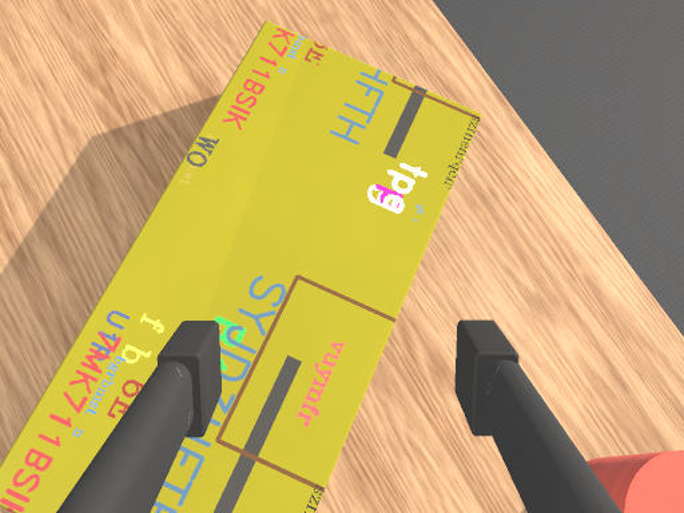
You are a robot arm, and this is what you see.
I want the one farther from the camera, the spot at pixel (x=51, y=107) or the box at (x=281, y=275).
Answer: The spot at pixel (x=51, y=107).
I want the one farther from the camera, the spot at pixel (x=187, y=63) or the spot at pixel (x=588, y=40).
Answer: The spot at pixel (x=588, y=40).
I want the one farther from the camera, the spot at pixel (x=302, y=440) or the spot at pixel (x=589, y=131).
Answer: The spot at pixel (x=589, y=131).
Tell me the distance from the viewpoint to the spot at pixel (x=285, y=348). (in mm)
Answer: 234 mm.
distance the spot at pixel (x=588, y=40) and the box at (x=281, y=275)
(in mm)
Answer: 1456 mm.
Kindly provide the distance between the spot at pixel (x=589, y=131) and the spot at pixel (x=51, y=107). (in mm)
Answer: 1303 mm.
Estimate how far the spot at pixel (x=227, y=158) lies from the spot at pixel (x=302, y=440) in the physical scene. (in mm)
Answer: 108 mm.
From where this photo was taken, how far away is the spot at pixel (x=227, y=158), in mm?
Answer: 255 mm.
